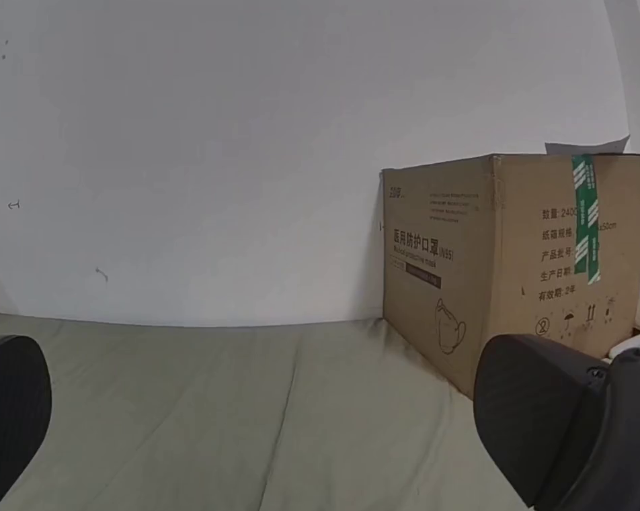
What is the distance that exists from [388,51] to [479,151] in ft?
1.64

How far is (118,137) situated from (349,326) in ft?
3.11

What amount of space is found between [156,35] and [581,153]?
4.124 feet

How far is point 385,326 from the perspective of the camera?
3.976ft

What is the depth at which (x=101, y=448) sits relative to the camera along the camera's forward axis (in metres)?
0.53

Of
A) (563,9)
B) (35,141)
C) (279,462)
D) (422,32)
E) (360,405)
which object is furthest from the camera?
(563,9)

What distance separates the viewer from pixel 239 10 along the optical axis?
1048 millimetres

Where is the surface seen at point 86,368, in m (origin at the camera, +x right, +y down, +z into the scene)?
(-0.543, 0.305, 0.797)

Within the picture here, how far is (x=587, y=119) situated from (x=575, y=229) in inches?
45.12

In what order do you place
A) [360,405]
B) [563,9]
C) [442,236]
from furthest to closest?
[563,9], [442,236], [360,405]

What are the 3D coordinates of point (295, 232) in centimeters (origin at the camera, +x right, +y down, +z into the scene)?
(-7.7, -7.2, 121.4)

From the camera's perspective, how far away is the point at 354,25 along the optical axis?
1.14 m

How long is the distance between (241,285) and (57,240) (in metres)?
0.63

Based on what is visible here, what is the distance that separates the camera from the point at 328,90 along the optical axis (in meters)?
1.16

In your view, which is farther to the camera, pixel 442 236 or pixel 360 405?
pixel 442 236

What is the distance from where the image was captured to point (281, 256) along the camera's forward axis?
1216 millimetres

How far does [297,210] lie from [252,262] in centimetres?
21.9

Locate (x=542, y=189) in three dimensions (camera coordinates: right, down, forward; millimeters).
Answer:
(449, -107, 685)

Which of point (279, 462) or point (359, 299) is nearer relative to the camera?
point (279, 462)

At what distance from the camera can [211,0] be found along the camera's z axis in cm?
102.0

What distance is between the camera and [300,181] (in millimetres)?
1190

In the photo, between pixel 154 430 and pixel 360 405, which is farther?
pixel 360 405

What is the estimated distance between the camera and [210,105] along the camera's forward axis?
42.78 inches
